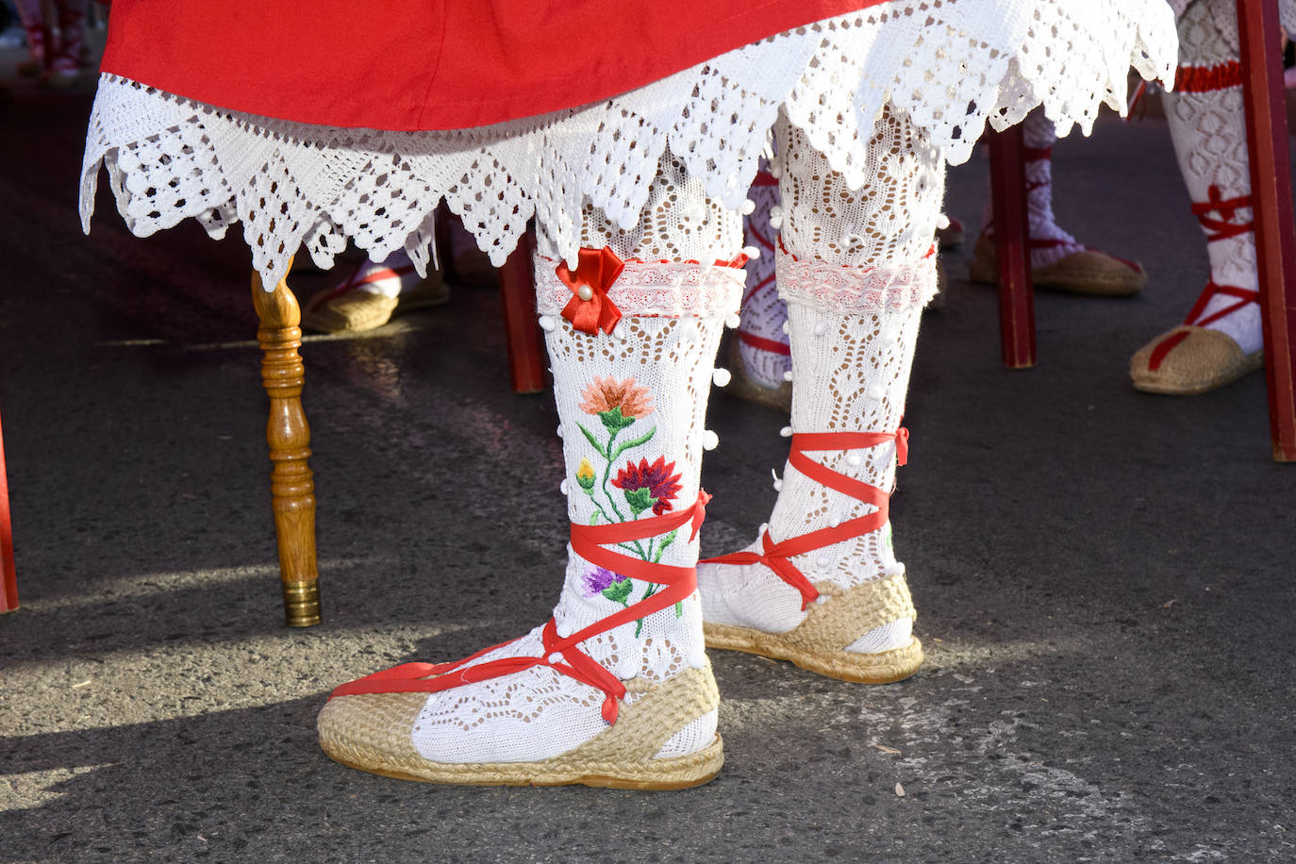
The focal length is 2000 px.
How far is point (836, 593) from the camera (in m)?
1.377
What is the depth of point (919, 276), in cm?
130.6
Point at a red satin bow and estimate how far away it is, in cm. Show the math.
Pixel: (598, 284)
Edges: (589, 335), (592, 249)
Apparent size = √((592 − 589)² + (335 − 249)²) = 86 px
Actual size ≈ 4.9 cm
Distance from the camera = focal length × actual size / apparent size = 2000 × 4.9 / 86 = 114.0 cm
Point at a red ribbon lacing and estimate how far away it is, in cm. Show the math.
Pixel: (551, 640)
Edges: (331, 697), (704, 519)
Apparent size = √((704 − 331)² + (697 − 519)²) = 413 px
Actual size ≈ 25.7 cm
Distance from the camera = focal length × actual size / apparent size = 2000 × 25.7 / 413 = 124.5 cm
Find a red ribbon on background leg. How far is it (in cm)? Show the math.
Pixel: (838, 483)
Edges: (775, 574), (902, 426)
Apparent size = √((902 − 775)² + (574 − 426)²) = 195 px
Actual size ≈ 13.3 cm
Distance from the camera = focal length × actual size / apparent size = 2000 × 13.3 / 195 = 136.4 cm
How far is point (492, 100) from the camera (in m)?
1.060
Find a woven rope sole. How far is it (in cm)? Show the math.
Pixel: (582, 766)
Edges: (322, 746), (718, 739)
Apparent size = √((718 − 322)² + (746 − 739)²) = 396 px
Actual size ≈ 24.9 cm
Distance from the camera = focal length × actual size / apparent size = 2000 × 24.9 / 396 = 125.8 cm
